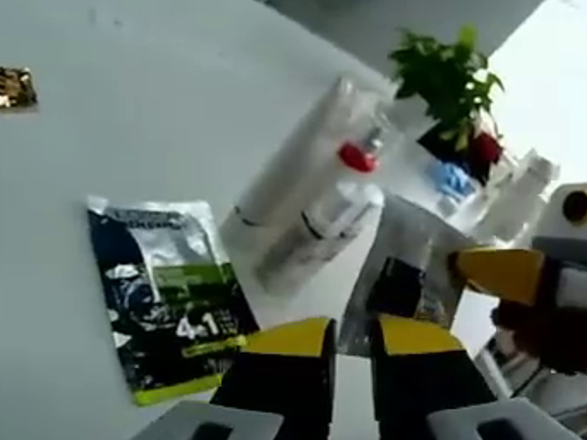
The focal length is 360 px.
When you look at this picture and think about how far things are from the camera, which would you say is nearer, the dark green sachet at column 169, row 289 or the spot at pixel column 301, row 98?
the dark green sachet at column 169, row 289
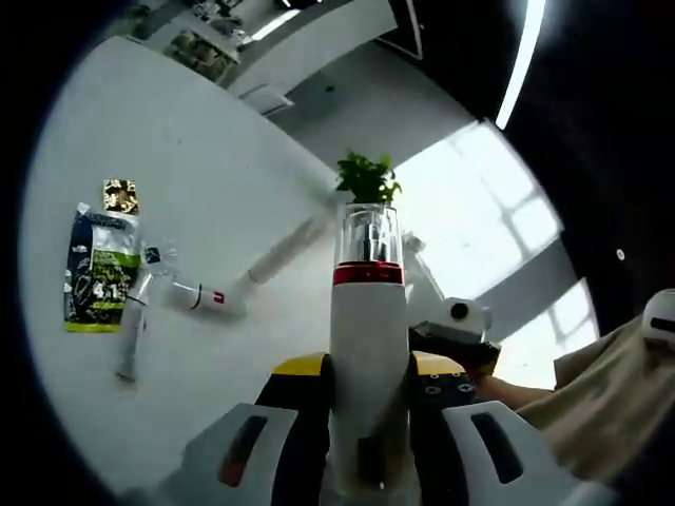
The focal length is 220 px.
When you look at this picture and think about how far things are from the camera, which would you say is nearer, the spot at pixel column 303, row 168 or the bottle at column 368, row 316?
the bottle at column 368, row 316
